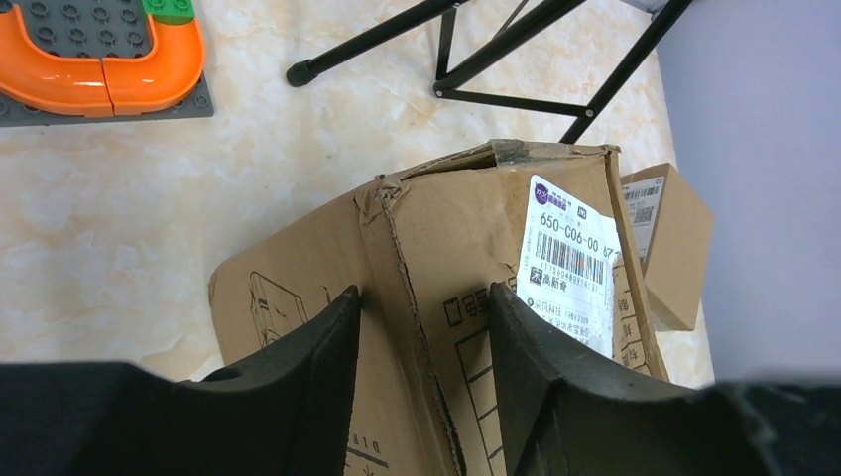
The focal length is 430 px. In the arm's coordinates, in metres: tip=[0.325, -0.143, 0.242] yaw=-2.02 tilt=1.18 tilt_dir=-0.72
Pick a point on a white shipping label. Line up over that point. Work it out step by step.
White shipping label: pixel (570, 252)
Spot straight below the gripper: (427, 293)
Gap right in the image ≈ 0.065 m
Gap up in the image ≈ 0.020 m
Image right, in the arm's axes = (cos(yaw), sin(yaw)) = (cos(-2.02), sin(-2.02)) = (-0.434, -0.901)
Image up, in the arm's axes = (-sin(yaw), cos(yaw)) = (0.901, -0.434)
Move = gap right * image right + gap up * image up = 0.065 * (-0.434, -0.901) + 0.020 * (0.901, -0.434) = (-0.010, -0.067) m
Goal = tip + move = (0.325, -0.143) + (-0.010, -0.067) = (0.315, -0.210) m
Distance to move = sqrt((-0.010)^2 + (-0.067)^2) = 0.068 m
Lined up before moving (within 0.02 m)? 0.068 >= 0.02, so no
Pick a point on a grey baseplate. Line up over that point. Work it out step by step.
Grey baseplate: pixel (79, 29)
Spot straight below the gripper: (427, 293)
Gap right in the image ≈ -0.142 m
Gap up in the image ≈ 0.182 m
Image right, in the arm's axes = (cos(yaw), sin(yaw)) = (cos(-2.02), sin(-2.02)) = (-0.434, -0.901)
Image up, in the arm's axes = (-sin(yaw), cos(yaw)) = (0.901, -0.434)
Move = gap right * image right + gap up * image up = -0.142 * (-0.434, -0.901) + 0.182 * (0.901, -0.434) = (0.226, 0.049) m
Goal = tip + move = (0.325, -0.143) + (0.226, 0.049) = (0.551, -0.094) m
Distance to move = sqrt(0.226^2 + 0.049^2) = 0.231 m
Lined up before moving (within 0.02 m)? 0.231 >= 0.02, so no
